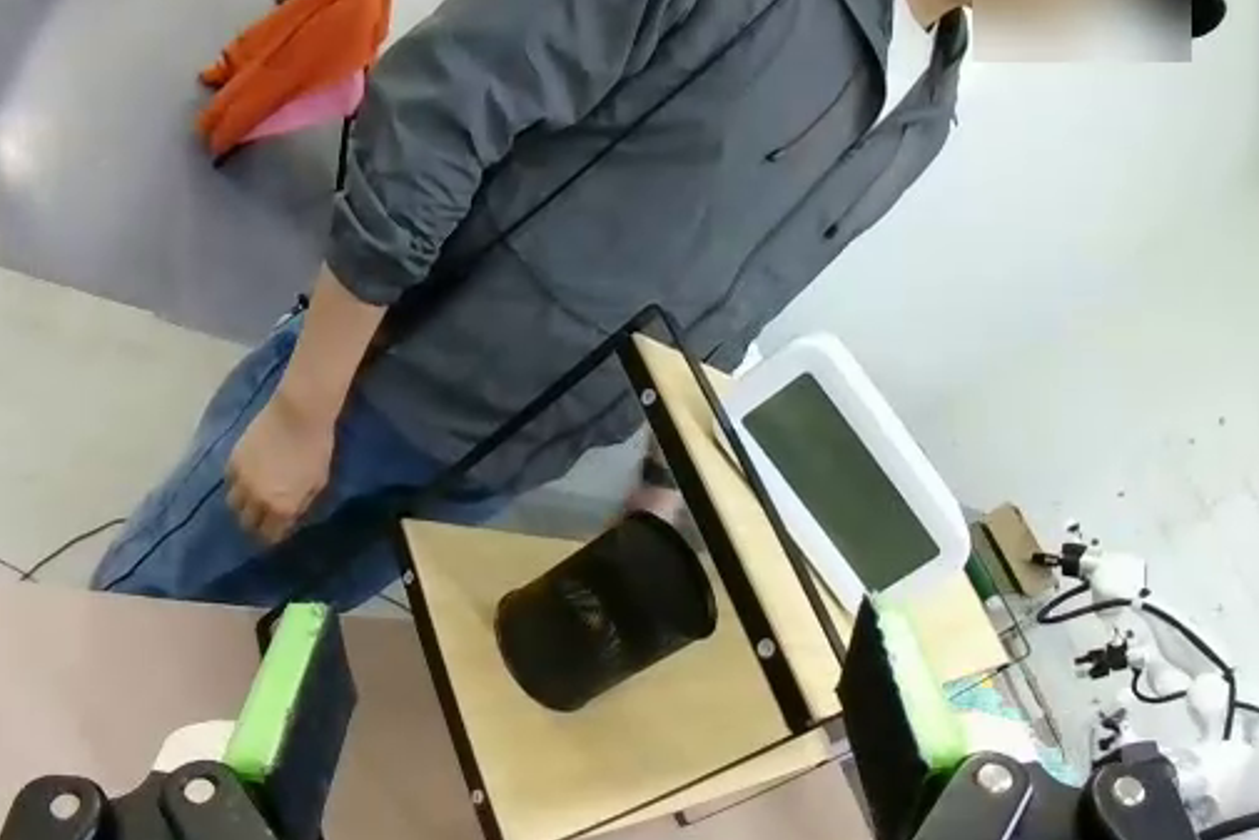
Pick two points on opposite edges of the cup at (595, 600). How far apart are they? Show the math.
Real size ≈ 7.6 cm
Opposite edges: (571, 557), (636, 674)
Apparent size = √((636 − 571)² + (674 − 557)²) = 134 px
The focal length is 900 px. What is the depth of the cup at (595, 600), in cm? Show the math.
Distance = focal length × real size / apparent size = 900 × 7.6 / 134 = 51.0 cm
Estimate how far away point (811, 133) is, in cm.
66.3
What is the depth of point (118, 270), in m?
1.894
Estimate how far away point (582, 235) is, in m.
0.680
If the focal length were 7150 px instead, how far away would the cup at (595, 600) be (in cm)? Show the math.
Distance = focal length × real size / apparent size = 7150 × 7.6 / 134 = 405.5 cm
